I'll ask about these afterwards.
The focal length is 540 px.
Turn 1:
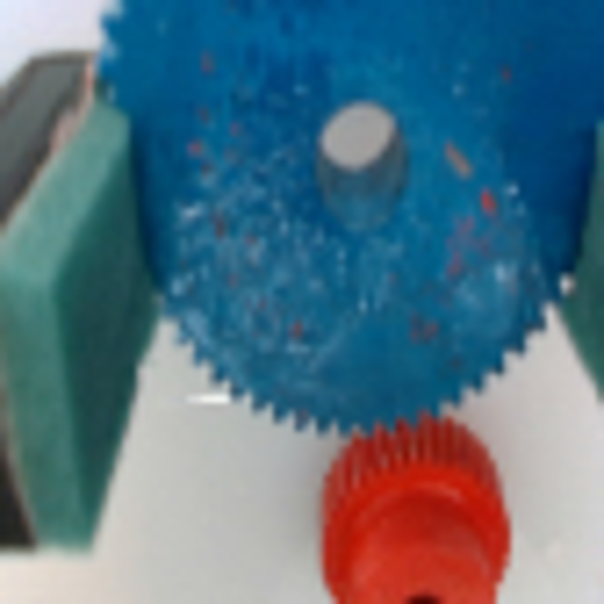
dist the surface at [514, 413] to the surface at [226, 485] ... 187 mm
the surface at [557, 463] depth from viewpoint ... 334 mm
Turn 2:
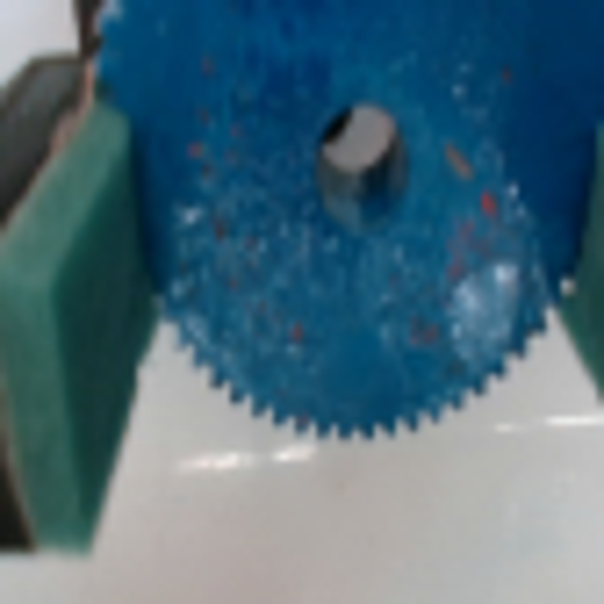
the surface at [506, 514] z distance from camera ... 337 mm
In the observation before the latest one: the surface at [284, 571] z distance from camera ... 356 mm
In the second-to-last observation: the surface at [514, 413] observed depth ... 320 mm
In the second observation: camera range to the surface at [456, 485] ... 330 mm
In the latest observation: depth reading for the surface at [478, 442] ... 320 mm
